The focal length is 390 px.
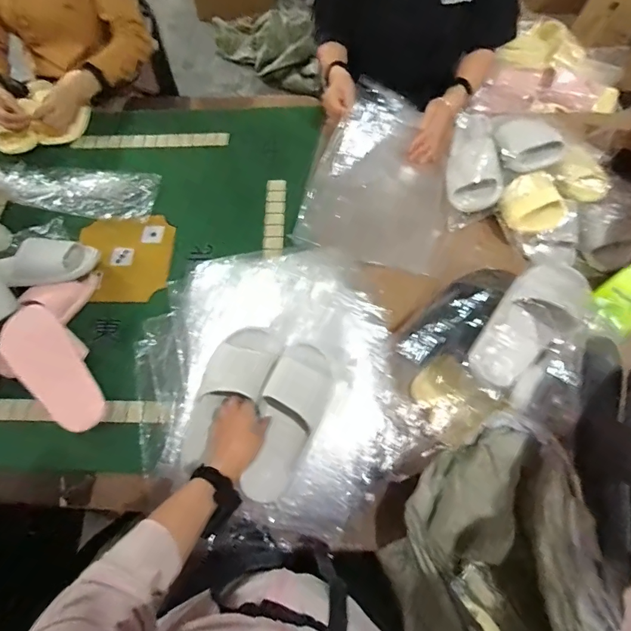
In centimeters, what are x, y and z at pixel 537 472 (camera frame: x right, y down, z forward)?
(32.2, 22.8, 56.7)

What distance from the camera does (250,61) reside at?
1.810 metres

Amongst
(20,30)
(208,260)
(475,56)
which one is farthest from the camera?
(20,30)

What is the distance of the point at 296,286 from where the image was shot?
30.01 inches

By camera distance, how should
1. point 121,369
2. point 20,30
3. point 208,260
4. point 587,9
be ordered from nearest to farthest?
point 121,369 → point 208,260 → point 20,30 → point 587,9

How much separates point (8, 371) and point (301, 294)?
1.816 ft

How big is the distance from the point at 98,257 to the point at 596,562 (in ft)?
3.143

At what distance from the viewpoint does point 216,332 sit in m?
0.717

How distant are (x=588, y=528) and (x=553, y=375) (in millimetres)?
201

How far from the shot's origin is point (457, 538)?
1.813 ft

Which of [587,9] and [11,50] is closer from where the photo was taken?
[11,50]

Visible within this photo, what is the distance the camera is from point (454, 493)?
57.2 cm

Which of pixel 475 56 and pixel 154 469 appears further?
pixel 475 56

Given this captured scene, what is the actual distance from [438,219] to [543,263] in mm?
259

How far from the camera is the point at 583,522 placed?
51.9 centimetres

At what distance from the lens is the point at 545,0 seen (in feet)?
5.357

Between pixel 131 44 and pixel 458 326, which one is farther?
pixel 131 44

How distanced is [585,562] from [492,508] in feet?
0.398

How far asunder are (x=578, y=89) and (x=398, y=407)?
2.845 feet

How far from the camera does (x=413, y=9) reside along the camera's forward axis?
2.907 ft

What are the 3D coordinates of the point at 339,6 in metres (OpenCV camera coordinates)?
(0.054, -0.691, 0.874)

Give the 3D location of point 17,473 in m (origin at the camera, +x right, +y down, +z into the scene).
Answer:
(-0.511, 0.272, 0.670)

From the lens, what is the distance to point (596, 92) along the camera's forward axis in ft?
2.965
